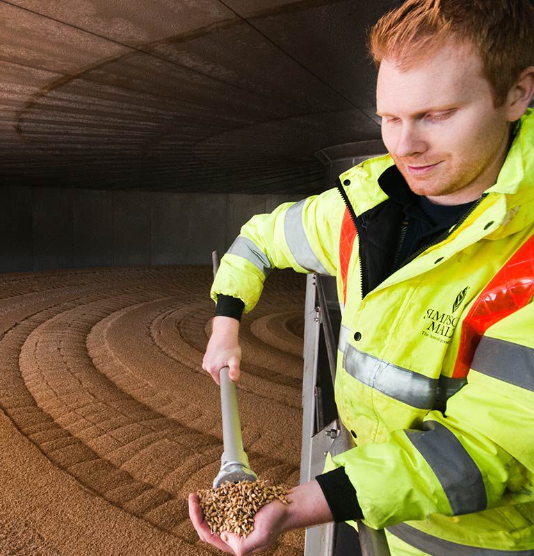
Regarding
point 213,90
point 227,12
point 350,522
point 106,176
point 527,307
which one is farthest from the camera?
point 106,176

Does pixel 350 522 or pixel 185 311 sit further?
pixel 185 311

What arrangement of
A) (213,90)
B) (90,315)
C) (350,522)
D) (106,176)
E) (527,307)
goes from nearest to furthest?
1. (527,307)
2. (350,522)
3. (213,90)
4. (90,315)
5. (106,176)

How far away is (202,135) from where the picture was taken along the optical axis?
6.92 meters

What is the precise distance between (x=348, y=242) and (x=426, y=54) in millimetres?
509

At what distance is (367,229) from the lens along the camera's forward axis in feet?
4.20

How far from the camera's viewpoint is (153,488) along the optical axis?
3.16 m

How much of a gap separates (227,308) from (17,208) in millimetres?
12207

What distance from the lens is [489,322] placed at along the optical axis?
1021 mm

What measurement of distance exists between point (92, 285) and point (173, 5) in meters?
8.45

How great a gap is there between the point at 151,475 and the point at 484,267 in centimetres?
283

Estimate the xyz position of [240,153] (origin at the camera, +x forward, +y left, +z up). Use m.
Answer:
(8.79, 0.44, 2.07)

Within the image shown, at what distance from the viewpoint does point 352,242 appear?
4.46 feet

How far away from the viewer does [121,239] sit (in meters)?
14.0

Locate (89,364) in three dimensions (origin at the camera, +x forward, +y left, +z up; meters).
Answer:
(5.37, 1.81, -0.88)

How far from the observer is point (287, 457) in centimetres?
360

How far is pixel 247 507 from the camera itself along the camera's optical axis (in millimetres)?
1047

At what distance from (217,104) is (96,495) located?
12.2 ft

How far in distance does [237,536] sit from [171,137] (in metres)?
6.56

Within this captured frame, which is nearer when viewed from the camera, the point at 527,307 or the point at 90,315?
the point at 527,307

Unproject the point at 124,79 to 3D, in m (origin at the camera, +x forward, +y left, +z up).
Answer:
(4.30, 1.17, 1.62)

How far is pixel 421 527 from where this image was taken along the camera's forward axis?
4.05 ft

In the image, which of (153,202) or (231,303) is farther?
(153,202)
